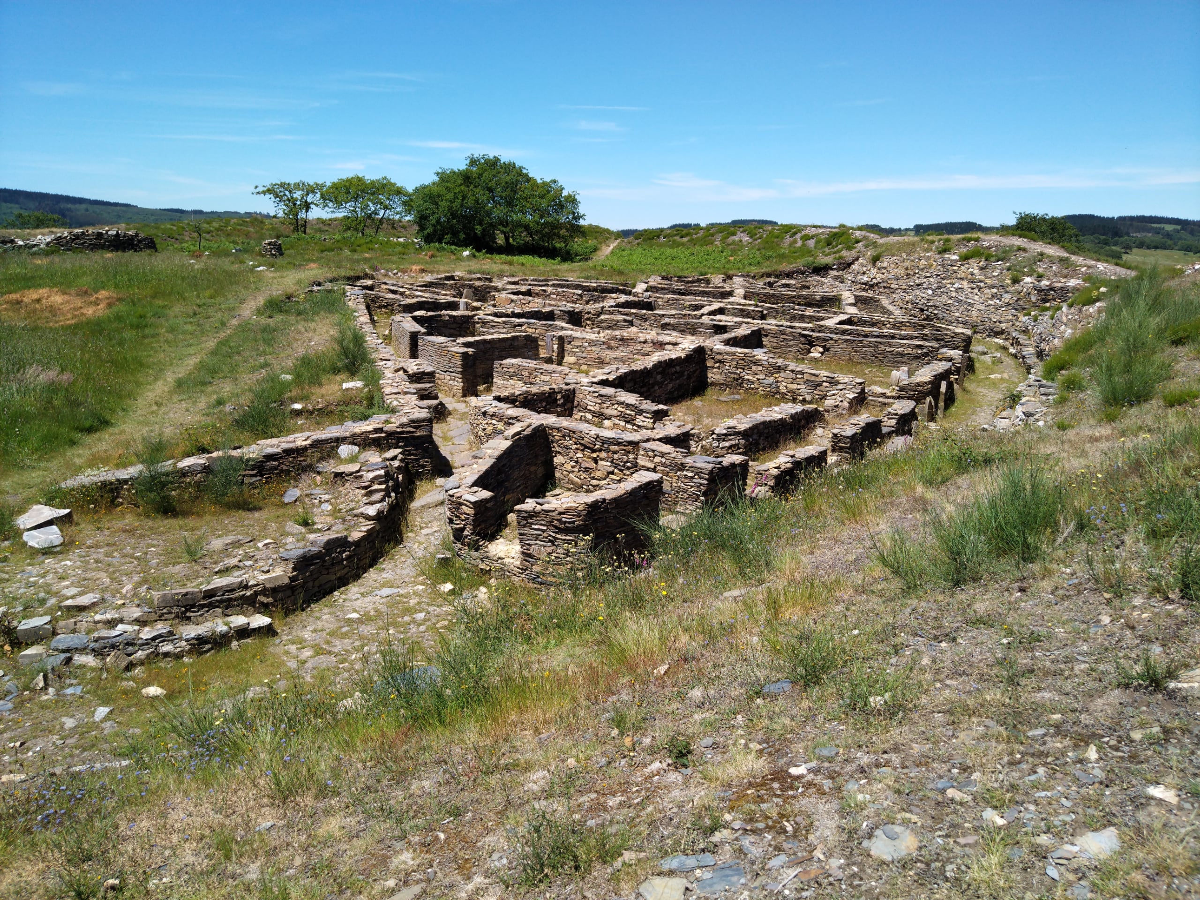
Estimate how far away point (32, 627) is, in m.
6.668
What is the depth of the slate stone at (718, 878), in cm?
302.7
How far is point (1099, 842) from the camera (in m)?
2.650
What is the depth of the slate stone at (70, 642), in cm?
655.9
